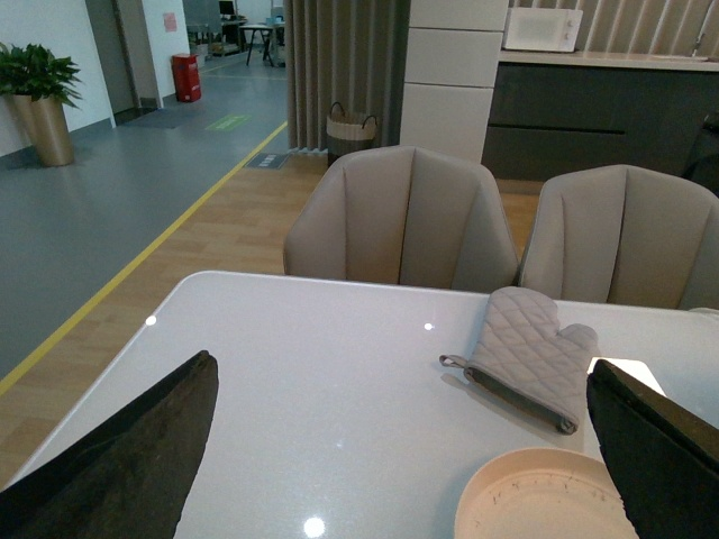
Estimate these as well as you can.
Does the cream plate at <539, 499> appear closer to the camera than the spot at pixel <145, 486> in this picture? True or false? -> false
Seen from the camera, which is farther off, the spot at pixel <148, 454> or the spot at pixel <383, 396>? -> the spot at pixel <383, 396>
Can you estimate how far the cream plate at <539, 499> is from the spot at pixel <148, 454>? Measure in centimetres. -> 45.5 centimetres
what depth is the spot at pixel <352, 467> at
Measure in centimetres. -> 47.2 centimetres
Find the real distance, not the image one, between the spot at pixel <145, 486> and the spot at pixel <174, 441>. Measure in centimetres. -> 0.9 centimetres
which of the spot at pixel <263, 486> and the spot at pixel <174, 441> does the camera see from farther away -> the spot at pixel <263, 486>
Could you check if the spot at pixel <369, 521> is closer to the camera than 20 centimetres? True or false? -> false
